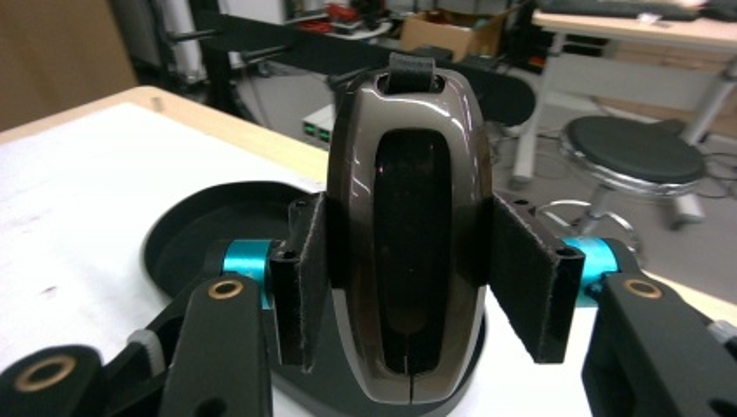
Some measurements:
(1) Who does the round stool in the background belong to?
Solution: Can't tell from the photo.
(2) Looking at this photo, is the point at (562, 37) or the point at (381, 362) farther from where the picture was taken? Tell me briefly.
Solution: The point at (562, 37).
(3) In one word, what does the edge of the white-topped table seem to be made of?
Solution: Wood
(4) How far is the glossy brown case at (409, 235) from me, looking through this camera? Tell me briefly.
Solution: The depth is 8.4 cm.
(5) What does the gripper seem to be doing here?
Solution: It seems to be holding a glossy object above a dark round dish, perhaps to pick it up or put it down.
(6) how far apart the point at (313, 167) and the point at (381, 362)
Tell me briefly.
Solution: About 40.3 cm apart.
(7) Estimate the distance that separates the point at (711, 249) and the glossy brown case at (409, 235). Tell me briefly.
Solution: roughly 182.0 cm
